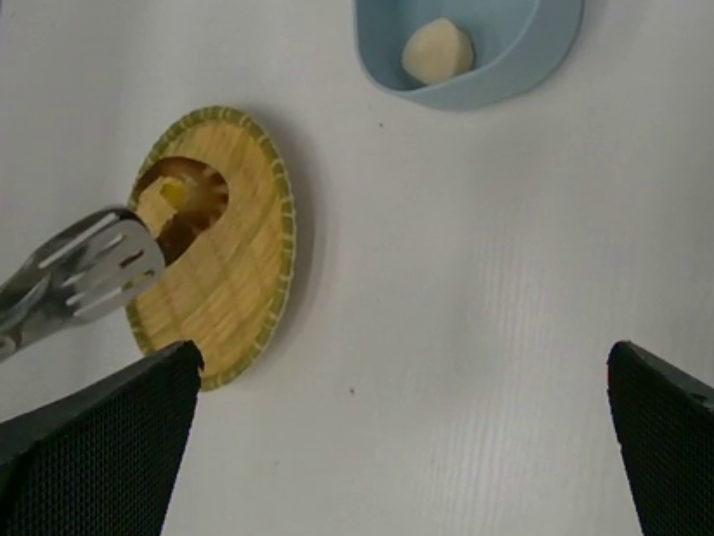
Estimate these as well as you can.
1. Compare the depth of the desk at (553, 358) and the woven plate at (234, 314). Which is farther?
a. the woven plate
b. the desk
a.
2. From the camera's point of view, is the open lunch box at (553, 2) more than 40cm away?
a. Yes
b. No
b.
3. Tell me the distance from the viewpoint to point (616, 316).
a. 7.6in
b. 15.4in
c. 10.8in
c.
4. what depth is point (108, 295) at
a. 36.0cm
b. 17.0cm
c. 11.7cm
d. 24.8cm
a.
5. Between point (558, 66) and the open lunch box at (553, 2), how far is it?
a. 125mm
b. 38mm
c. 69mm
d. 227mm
b.
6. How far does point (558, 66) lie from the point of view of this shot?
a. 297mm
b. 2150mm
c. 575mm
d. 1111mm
a.
